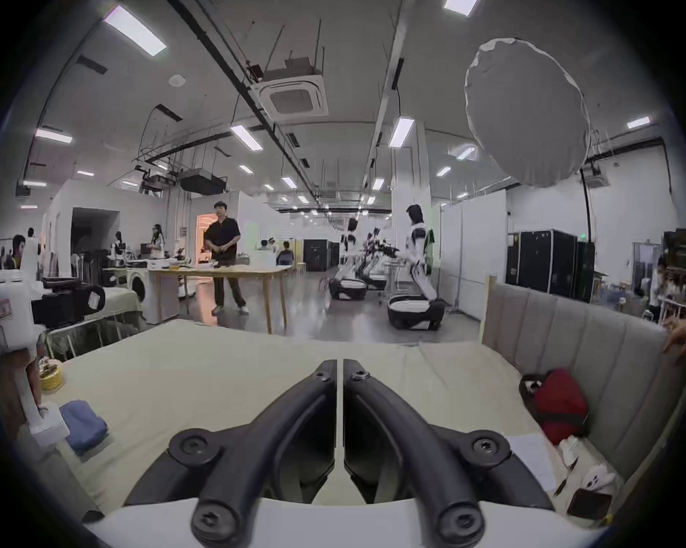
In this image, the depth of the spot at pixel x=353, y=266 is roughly 14.3 feet.
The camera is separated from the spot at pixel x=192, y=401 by 1.6 feet.
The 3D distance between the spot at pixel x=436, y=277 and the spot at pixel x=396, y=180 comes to 11.0 feet.
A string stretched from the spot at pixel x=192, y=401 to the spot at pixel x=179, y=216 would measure 27.3 feet.
